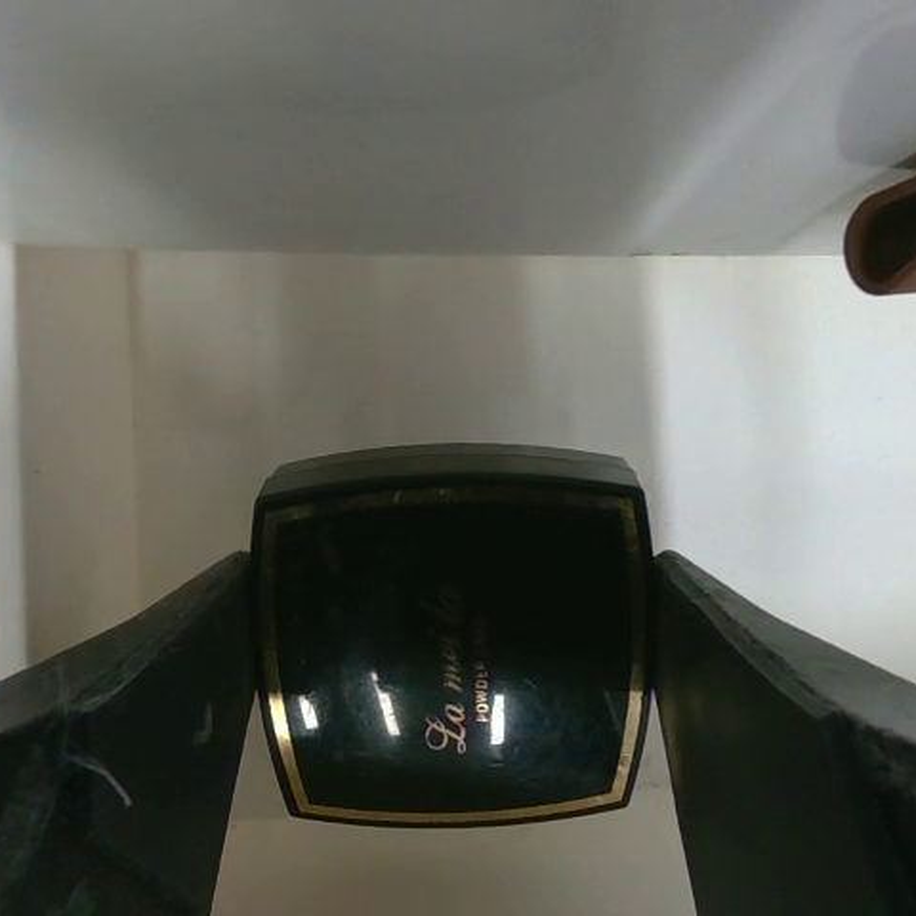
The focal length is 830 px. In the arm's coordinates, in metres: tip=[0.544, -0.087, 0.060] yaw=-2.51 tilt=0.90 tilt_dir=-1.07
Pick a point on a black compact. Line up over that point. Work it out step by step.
Black compact: pixel (453, 558)
Spot straight below the gripper: (453, 568)
Error right in the picture: about -0.003 m
Error up in the picture: about 0.004 m
Picture right, in the arm's axes = (cos(yaw), sin(yaw)) = (cos(-2.51), sin(-2.51)) = (-0.807, -0.590)
Picture up, in the arm's axes = (-sin(yaw), cos(yaw)) = (0.590, -0.807)
Move = error right * picture right + error up * picture up = -0.003 * (-0.807, -0.590) + 0.004 * (0.590, -0.807) = (0.005, -0.001) m
New position = tip + move = (0.544, -0.087) + (0.005, -0.001) = (0.549, -0.088) m
Length of the move = sqrt(0.005^2 + (-0.001)^2) = 0.005 m
Lined up to begin with (within 0.02 m)? 0.005 < 0.02, so yes
